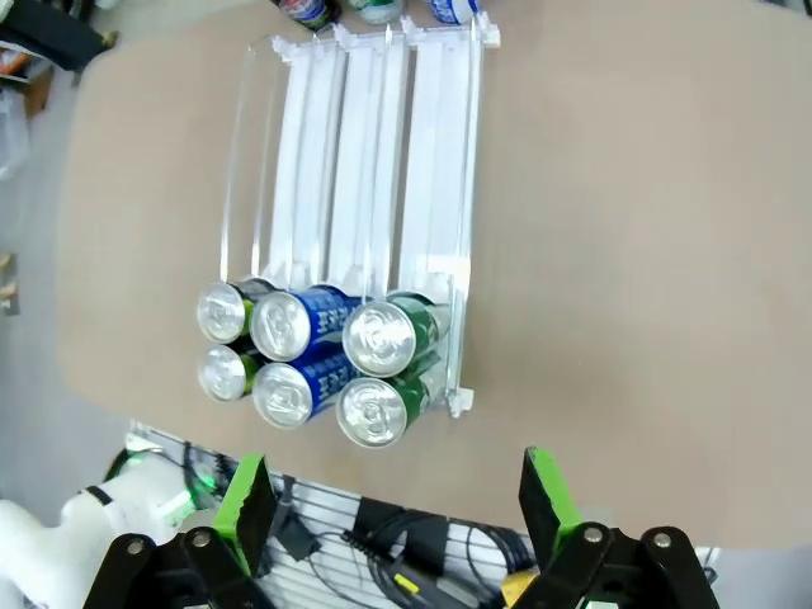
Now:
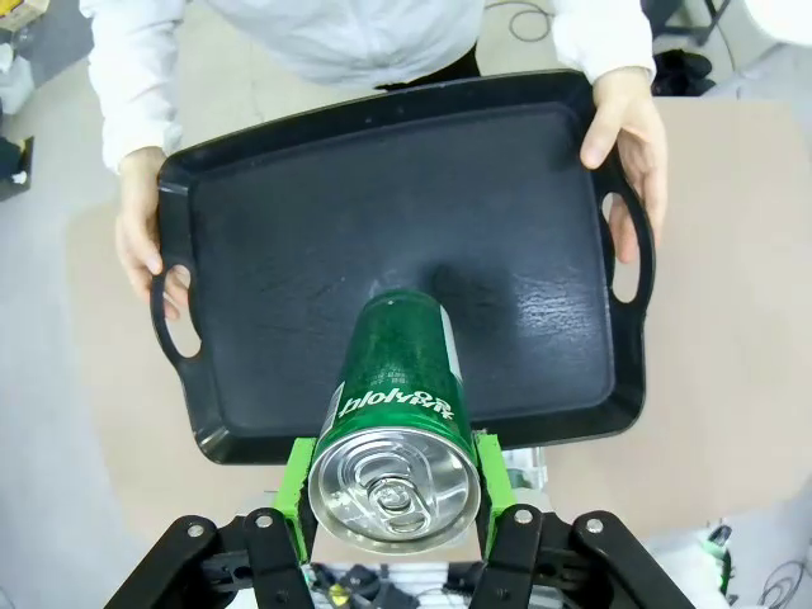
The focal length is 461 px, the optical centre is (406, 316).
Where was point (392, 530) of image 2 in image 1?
moved
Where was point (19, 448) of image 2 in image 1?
[35, 321]
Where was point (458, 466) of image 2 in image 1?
moved
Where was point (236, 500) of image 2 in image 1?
[143, 351]
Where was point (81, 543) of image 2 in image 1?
[67, 426]
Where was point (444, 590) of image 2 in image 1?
[348, 540]
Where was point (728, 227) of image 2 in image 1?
[775, 139]
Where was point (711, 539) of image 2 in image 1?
hidden
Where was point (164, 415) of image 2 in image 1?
[106, 248]
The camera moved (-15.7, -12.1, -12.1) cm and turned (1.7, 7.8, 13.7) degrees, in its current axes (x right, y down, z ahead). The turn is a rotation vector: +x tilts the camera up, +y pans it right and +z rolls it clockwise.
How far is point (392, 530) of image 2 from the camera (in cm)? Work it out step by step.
Match in image 1: it moved, so can't triangulate
Depth ≈ 11.9 cm
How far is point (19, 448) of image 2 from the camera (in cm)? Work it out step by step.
Match in image 1: (35, 321)
Lens distortion: too large to triangulate
Depth ≈ 190.2 cm
